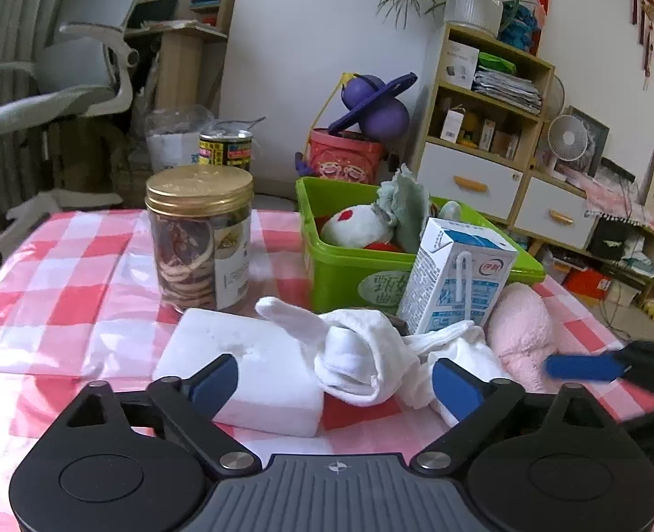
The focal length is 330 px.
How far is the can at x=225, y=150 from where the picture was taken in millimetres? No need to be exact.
283 mm
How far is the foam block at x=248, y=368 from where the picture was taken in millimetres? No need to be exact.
185 mm
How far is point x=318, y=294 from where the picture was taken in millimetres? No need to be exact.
278 mm
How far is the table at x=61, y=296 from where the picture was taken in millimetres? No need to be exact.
242 mm
